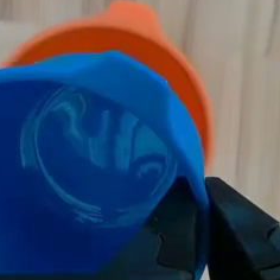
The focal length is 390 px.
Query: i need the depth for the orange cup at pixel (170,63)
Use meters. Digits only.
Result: 0.186
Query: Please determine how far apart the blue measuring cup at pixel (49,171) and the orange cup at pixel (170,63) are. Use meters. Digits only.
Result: 0.084
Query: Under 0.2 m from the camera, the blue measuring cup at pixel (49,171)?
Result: Yes
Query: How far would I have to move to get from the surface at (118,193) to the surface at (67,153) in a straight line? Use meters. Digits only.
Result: 0.022
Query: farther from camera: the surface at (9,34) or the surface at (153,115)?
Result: surface at (9,34)
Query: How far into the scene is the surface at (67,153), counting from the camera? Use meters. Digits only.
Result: 0.133
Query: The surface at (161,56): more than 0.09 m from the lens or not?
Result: Yes
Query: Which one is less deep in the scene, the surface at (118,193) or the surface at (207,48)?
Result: surface at (118,193)
